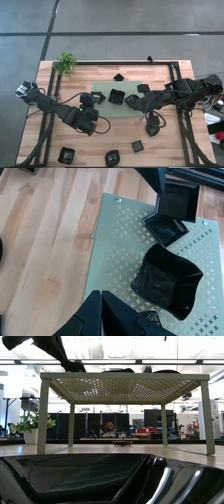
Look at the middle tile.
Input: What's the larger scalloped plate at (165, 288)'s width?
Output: About 8.4 cm
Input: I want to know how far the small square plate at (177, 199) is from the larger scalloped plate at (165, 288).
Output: About 13.8 cm
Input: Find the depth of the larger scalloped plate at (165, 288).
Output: About 30.0 cm
